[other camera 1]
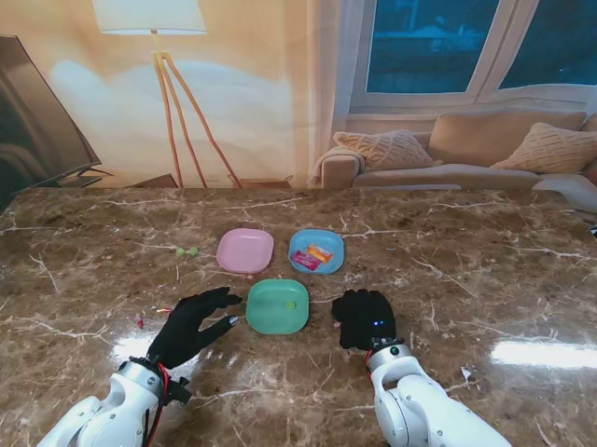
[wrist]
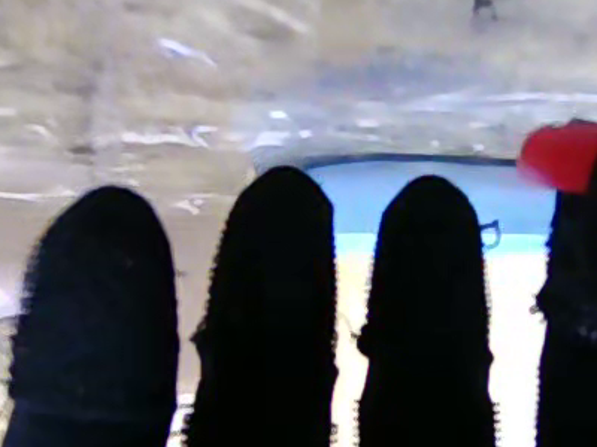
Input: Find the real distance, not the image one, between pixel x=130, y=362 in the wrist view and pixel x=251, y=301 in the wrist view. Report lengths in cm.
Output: about 1.6 centimeters
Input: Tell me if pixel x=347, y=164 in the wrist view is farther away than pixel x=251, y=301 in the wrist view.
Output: yes
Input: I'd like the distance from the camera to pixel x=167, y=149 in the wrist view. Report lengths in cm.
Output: about 22.7 centimeters
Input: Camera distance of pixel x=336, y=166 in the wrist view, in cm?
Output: about 23.3 centimeters
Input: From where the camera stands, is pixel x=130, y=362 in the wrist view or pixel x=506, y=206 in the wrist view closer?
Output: pixel x=130, y=362 in the wrist view
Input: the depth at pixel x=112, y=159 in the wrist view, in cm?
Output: about 24.0 centimeters
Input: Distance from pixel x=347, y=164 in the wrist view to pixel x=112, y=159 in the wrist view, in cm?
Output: about 6.7 centimeters
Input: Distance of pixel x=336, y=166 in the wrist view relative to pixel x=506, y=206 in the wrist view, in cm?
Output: about 5.1 centimeters
